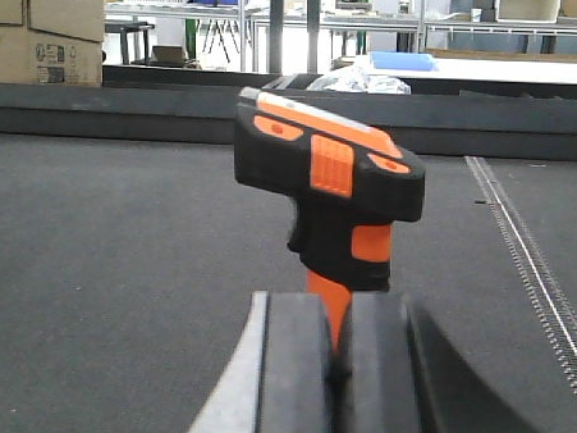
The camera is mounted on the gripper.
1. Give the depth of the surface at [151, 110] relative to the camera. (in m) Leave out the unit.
0.970
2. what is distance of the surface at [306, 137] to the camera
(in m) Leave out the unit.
0.302
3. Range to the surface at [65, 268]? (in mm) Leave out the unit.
570
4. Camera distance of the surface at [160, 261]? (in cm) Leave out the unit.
58.1
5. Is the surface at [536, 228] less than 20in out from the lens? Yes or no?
no
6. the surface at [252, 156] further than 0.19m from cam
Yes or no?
yes
